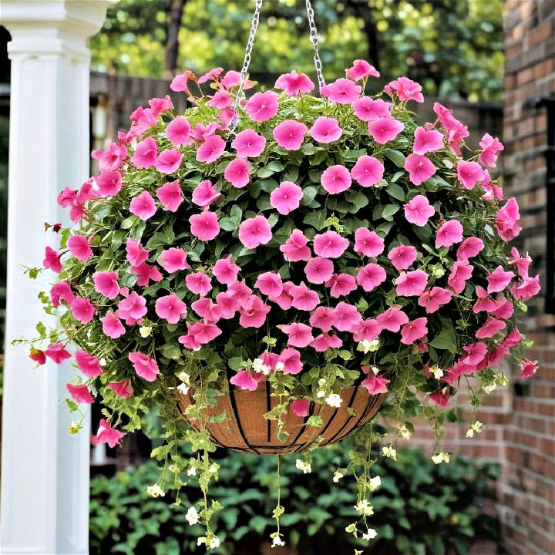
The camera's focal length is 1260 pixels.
Guess the length of the pink flower at pixel (341, 91). (in m)
Answer:
0.06 meters
Along the viewing direction, how far away is the pink flower at pixel (341, 91) (m)?
Answer:
1.99 meters
How much is the distance from the pink flower at pixel (341, 91) to the hanging basket at pixel (266, 431) (m)?
Answer:
0.55 meters
